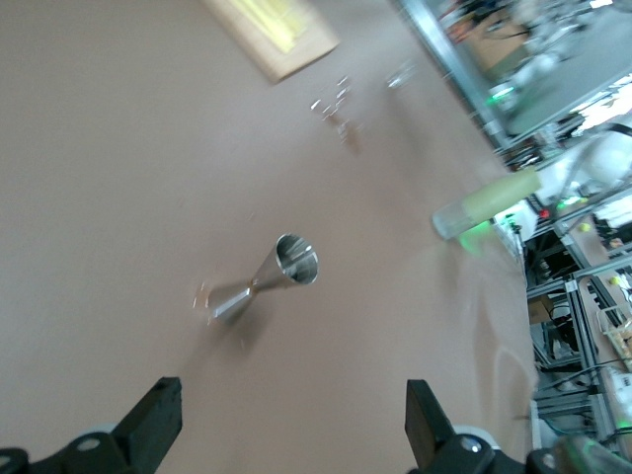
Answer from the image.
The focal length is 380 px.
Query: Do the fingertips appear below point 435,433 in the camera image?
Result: no
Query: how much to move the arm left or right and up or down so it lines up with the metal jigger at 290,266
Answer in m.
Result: 0.016 left, 0.024 up
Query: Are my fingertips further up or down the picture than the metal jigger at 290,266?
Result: down
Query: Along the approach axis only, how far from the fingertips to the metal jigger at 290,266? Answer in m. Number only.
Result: 0.186
